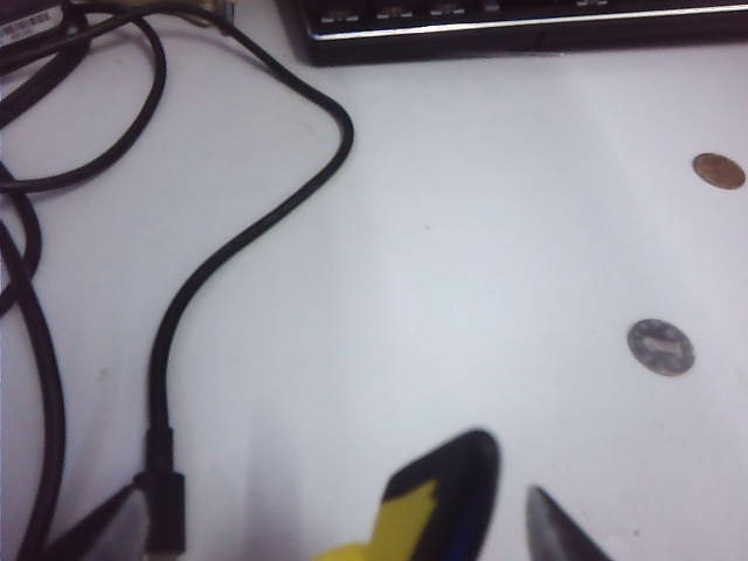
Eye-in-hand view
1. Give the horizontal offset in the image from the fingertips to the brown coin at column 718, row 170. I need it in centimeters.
right 14.1
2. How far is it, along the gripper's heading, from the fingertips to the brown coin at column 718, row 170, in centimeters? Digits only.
14.4
